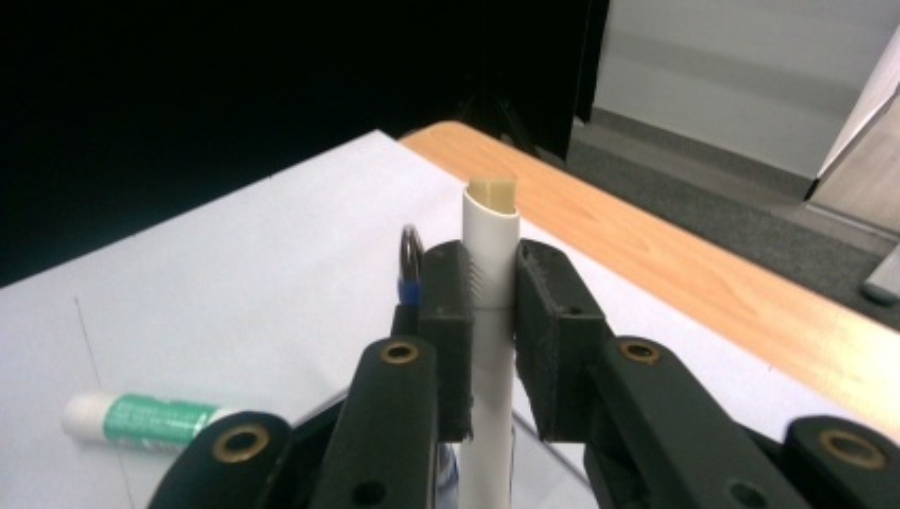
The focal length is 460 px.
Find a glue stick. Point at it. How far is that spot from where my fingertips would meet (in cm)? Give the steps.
Where the fingertips would meet: pixel (485, 280), depth ≈ 11.2 cm
Glue stick: pixel (141, 420), depth ≈ 23.1 cm
Ahead = object depth - fingertip depth = 23.1 - 11.2 = 11.9 cm
Right of the fingertips ≈ -16.4 cm
Down from the fingertips ≈ 7.8 cm
Distance = sqrt(ahead^2 + right^2 + down^2) = sqrt(11.9^2 + (-16.4)^2 + 7.8^2) = 21.7 cm
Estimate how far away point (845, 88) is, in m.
1.188
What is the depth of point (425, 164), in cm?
43.8
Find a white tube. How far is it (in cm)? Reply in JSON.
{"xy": [491, 382], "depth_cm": 9.6}
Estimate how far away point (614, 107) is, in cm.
171.4
